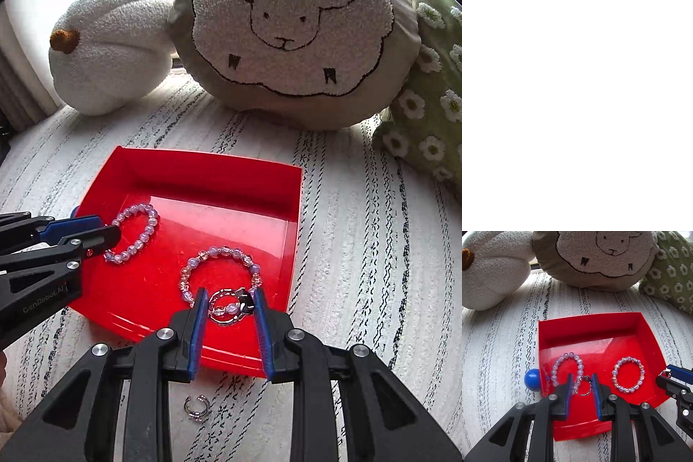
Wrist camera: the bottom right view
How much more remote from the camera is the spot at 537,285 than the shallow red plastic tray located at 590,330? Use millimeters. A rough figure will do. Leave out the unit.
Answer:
90
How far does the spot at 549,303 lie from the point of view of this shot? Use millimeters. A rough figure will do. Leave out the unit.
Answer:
257
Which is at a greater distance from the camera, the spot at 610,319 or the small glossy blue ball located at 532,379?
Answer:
spot at 610,319
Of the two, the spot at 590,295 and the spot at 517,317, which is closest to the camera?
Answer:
spot at 517,317
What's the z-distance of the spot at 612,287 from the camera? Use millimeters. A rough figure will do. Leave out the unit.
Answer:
271
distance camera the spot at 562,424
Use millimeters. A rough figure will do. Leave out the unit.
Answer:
144
